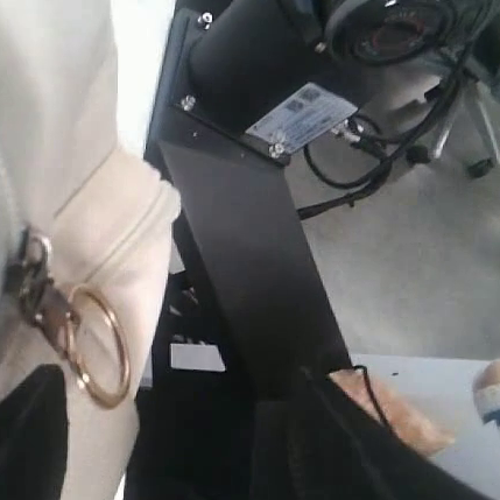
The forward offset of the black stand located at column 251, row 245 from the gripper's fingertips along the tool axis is 26 centimetres.
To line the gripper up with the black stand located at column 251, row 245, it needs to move 5 centimetres right.
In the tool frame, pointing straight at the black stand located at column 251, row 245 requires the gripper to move down.
